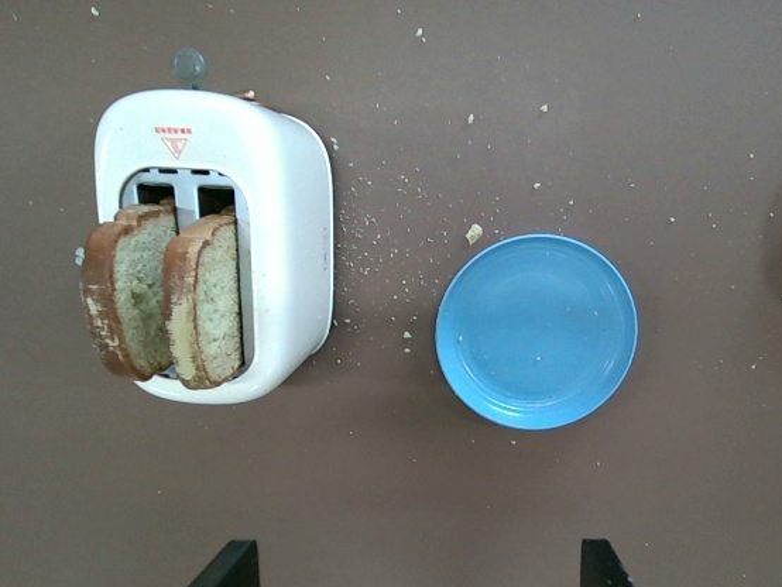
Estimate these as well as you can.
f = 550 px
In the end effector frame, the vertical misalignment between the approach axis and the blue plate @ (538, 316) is 6 centimeters up.
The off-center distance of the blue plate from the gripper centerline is 9 centimeters right.
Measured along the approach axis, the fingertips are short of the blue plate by 39 centimeters.
